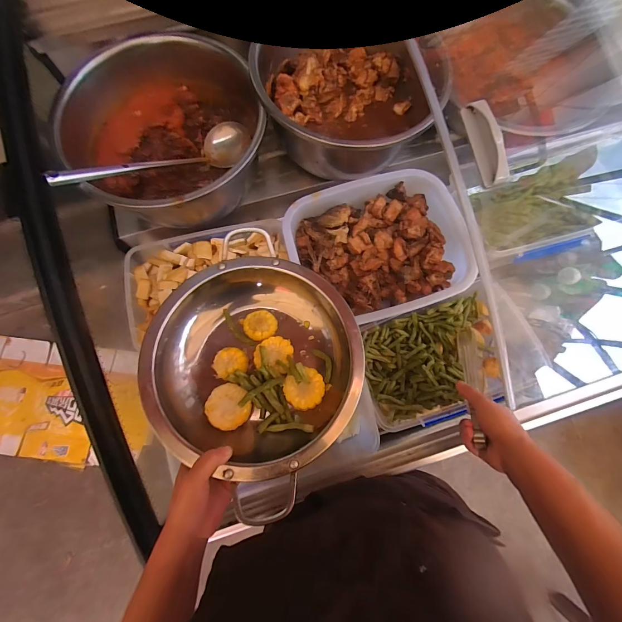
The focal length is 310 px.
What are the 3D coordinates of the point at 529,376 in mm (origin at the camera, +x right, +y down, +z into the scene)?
(420, 126, 593)

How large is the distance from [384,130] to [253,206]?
316mm

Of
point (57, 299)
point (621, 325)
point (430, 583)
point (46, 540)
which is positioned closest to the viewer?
point (430, 583)

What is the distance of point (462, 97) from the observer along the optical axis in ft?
1.854

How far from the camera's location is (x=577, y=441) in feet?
3.804

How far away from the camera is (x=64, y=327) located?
0.375 metres

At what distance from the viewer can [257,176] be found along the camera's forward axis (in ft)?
2.022

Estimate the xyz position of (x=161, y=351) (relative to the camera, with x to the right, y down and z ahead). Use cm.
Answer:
(-19.1, 5.2, 39.5)

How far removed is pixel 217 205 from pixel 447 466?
4.195ft

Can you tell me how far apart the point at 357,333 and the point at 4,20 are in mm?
619

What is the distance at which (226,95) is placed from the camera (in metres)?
0.575

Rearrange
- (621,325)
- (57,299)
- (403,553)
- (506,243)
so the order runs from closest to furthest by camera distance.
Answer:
(403,553), (57,299), (506,243), (621,325)

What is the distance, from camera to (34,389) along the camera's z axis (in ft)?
4.019

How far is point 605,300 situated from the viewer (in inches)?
68.44

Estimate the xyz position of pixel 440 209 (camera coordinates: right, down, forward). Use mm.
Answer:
(251, -197, 601)

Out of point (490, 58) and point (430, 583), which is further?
point (490, 58)

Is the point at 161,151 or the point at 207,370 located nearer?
the point at 207,370

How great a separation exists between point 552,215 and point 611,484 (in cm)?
129.8

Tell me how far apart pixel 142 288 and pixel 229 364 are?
0.252m

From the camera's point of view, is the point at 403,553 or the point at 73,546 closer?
the point at 403,553

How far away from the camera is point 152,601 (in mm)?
311

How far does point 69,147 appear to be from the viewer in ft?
1.515

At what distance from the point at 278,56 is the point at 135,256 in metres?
0.449
